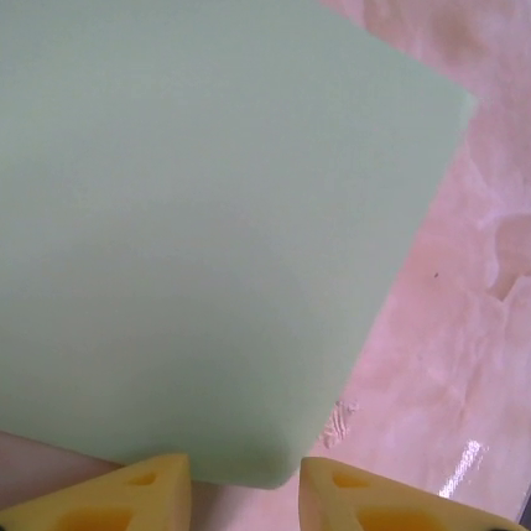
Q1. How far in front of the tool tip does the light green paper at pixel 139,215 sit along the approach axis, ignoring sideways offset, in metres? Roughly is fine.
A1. 0.02 metres.

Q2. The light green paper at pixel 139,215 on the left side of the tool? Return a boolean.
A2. True

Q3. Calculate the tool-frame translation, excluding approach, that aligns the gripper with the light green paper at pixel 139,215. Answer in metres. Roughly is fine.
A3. Left 0.02 metres, up 0.05 metres.

